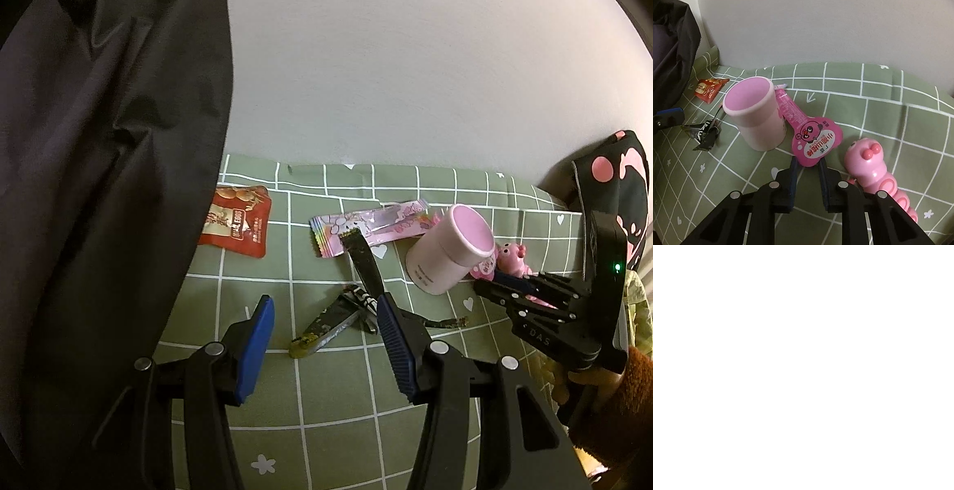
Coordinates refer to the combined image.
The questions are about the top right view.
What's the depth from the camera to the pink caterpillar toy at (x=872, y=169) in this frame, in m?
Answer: I'd say 0.076 metres.
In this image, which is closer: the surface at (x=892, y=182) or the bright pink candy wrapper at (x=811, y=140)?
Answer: The surface at (x=892, y=182), by the look of it.
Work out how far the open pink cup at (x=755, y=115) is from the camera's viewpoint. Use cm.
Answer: Roughly 8.6 centimetres from the viewpoint.
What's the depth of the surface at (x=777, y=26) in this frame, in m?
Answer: Close to 0.127 metres.
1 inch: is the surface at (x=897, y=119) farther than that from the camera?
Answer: Yes.
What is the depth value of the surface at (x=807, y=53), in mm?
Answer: Estimated at 143 millimetres.
